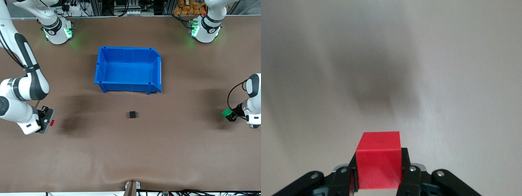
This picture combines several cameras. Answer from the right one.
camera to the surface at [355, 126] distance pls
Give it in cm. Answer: About 25.4 cm.
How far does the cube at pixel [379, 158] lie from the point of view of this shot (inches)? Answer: 4.7 in from the camera.
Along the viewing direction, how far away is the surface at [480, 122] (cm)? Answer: It's roughly 24.0 cm from the lens.
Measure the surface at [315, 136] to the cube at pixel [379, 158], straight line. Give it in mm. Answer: About 184 mm apart.
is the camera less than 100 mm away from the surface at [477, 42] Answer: no
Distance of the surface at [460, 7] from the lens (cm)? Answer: Its depth is about 22.4 cm.
